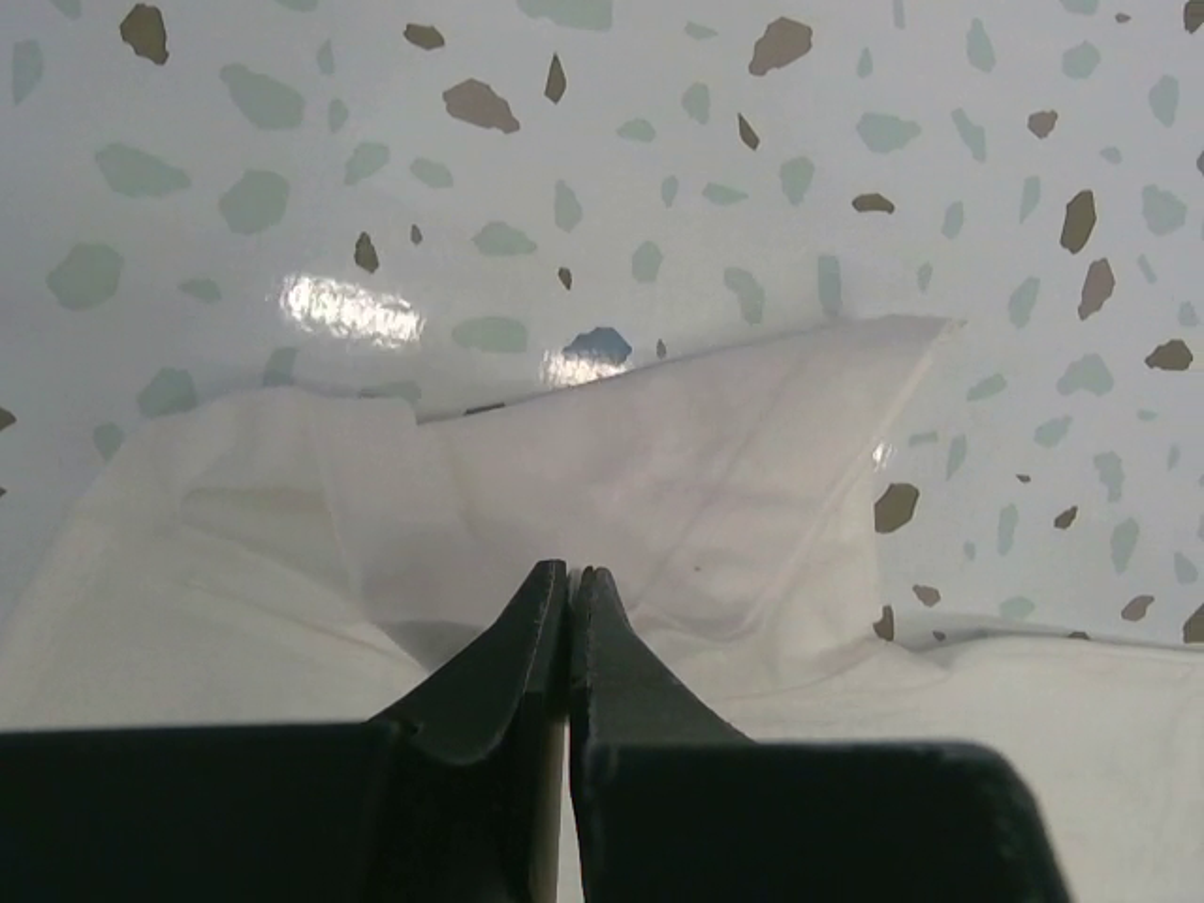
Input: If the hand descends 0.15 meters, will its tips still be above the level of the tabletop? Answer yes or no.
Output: no
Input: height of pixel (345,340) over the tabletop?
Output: 0.000 meters
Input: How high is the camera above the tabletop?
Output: 0.211 meters
